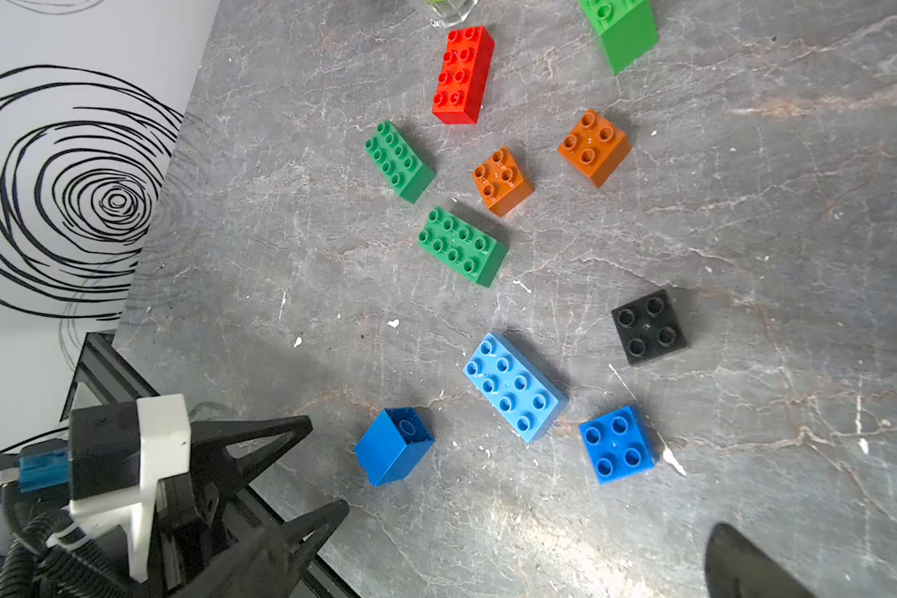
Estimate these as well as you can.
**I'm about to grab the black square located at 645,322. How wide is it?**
About 31 millimetres.

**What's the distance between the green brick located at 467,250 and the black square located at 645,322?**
Straight line: 130 millimetres.

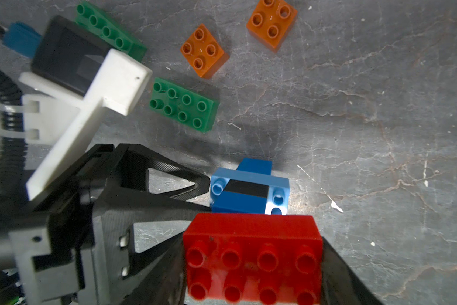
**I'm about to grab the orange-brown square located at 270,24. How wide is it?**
About 34 millimetres.

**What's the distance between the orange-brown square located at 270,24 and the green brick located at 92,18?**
Straight line: 172 millimetres.

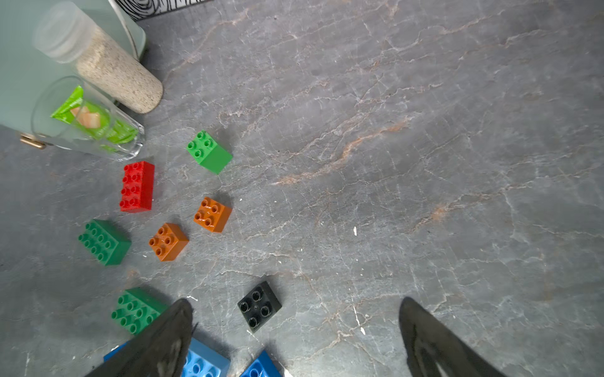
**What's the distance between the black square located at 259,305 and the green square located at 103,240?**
Straight line: 228 millimetres.

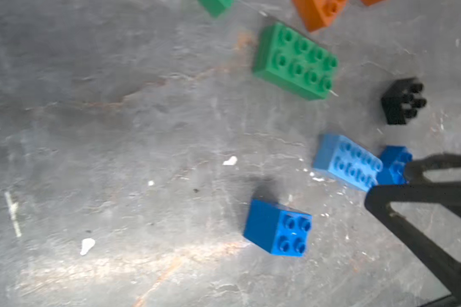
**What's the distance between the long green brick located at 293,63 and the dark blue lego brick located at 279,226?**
Straight line: 111 millimetres.

